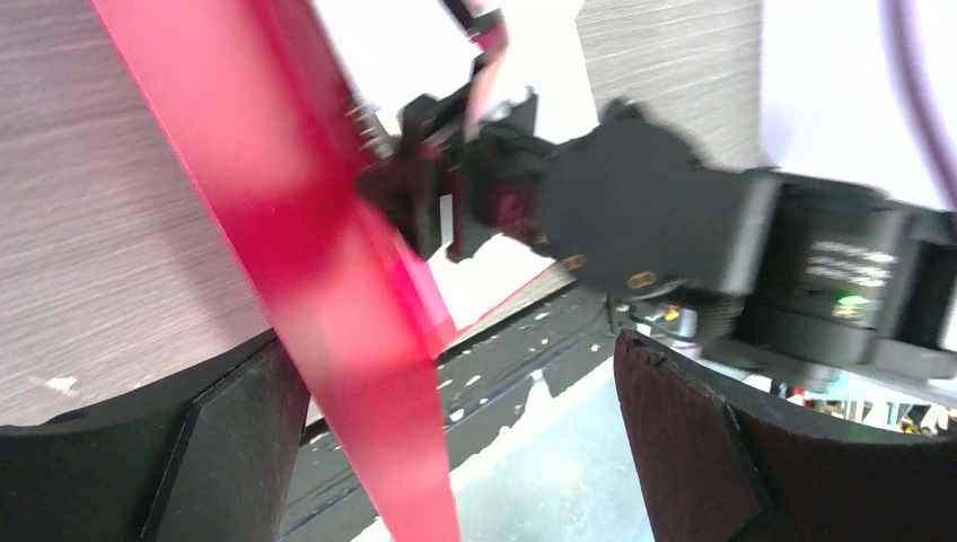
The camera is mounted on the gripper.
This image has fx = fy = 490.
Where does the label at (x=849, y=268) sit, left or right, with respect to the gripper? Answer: right
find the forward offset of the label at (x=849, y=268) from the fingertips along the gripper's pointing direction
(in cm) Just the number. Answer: 3.2
